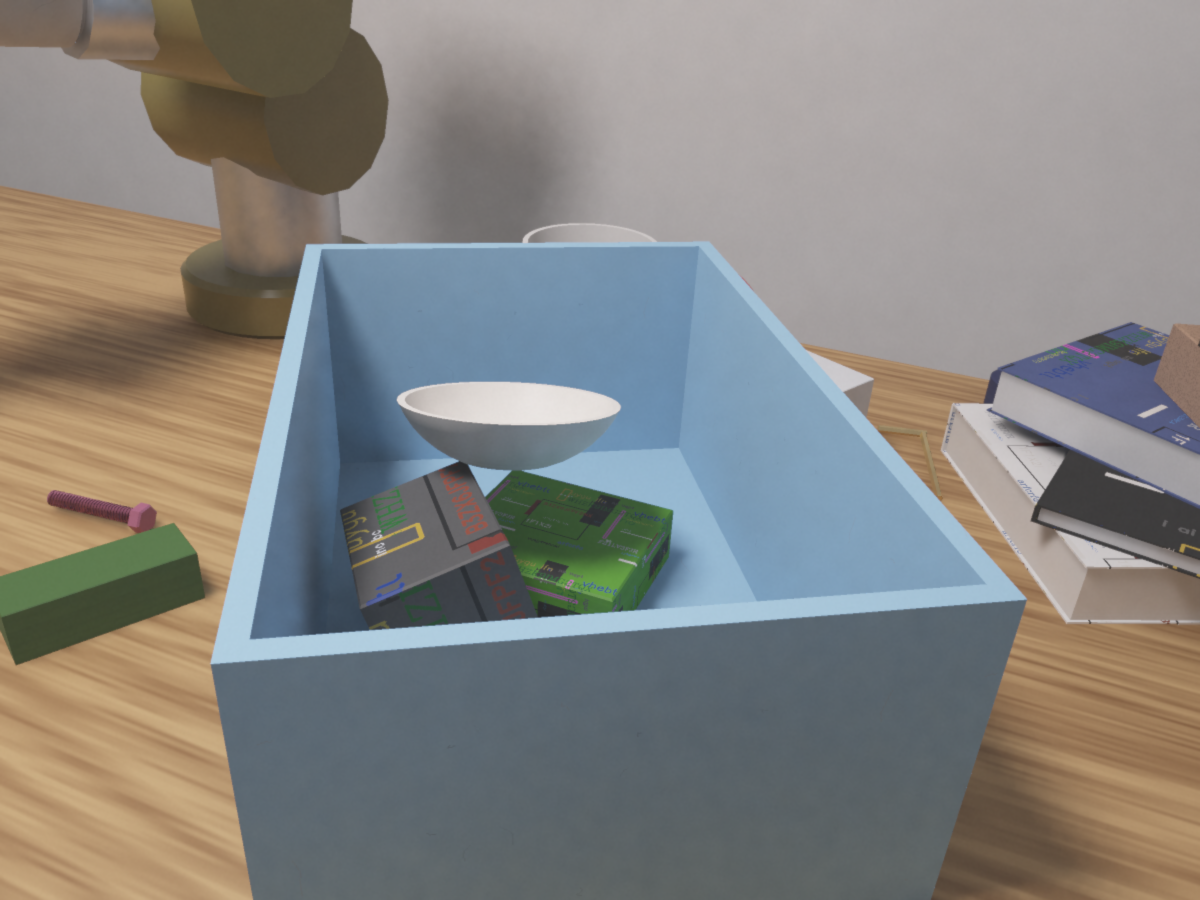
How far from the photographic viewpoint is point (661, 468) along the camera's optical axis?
54.3cm

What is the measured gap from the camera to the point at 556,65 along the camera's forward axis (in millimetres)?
959

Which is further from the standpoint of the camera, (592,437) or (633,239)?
(633,239)

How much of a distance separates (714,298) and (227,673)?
321 millimetres

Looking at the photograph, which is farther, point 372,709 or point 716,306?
point 716,306

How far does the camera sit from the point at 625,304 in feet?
1.69

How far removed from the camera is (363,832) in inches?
10.07

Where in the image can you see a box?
[433, 555]

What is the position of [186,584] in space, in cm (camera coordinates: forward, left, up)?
(42.2, 17.4, -5.7)

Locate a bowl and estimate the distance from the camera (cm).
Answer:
(508,408), 44.5 cm

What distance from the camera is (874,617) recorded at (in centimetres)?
25.1

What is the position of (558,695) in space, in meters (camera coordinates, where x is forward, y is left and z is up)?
(0.245, 0.010, -0.060)

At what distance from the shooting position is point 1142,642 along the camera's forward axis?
17.19 inches

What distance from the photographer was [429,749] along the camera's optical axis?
0.25 metres

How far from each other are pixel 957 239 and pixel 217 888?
79.2cm

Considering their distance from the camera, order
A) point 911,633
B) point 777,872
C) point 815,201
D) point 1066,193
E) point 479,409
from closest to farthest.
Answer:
1. point 911,633
2. point 777,872
3. point 479,409
4. point 1066,193
5. point 815,201

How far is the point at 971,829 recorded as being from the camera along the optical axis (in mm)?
343

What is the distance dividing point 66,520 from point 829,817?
37.9cm

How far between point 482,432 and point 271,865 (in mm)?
164
